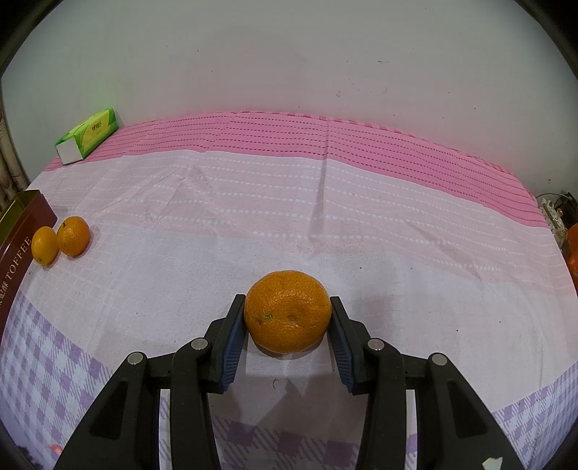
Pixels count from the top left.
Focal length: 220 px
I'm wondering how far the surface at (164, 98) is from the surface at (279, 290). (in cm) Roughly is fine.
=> I get 43 centimetres.
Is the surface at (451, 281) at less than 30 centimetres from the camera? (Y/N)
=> Y
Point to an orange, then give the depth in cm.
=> (288, 316), 9 centimetres
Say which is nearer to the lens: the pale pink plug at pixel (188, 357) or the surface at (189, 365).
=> I don't see any pale pink plug in this image.
